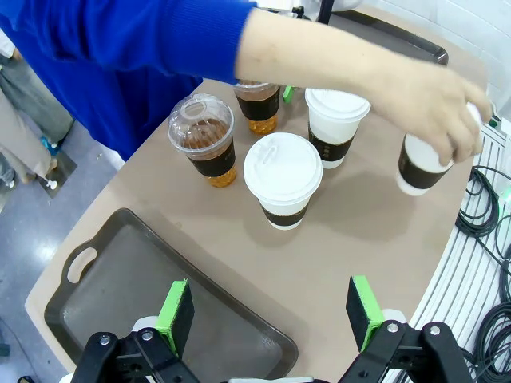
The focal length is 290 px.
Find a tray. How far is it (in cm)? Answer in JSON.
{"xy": [123, 286], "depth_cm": 44.9}
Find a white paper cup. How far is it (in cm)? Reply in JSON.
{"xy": [283, 171], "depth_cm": 31.6}
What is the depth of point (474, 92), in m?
0.23
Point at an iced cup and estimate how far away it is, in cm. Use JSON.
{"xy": [201, 121], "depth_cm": 35.0}
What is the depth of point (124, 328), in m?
0.42
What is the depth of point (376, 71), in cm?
23.3
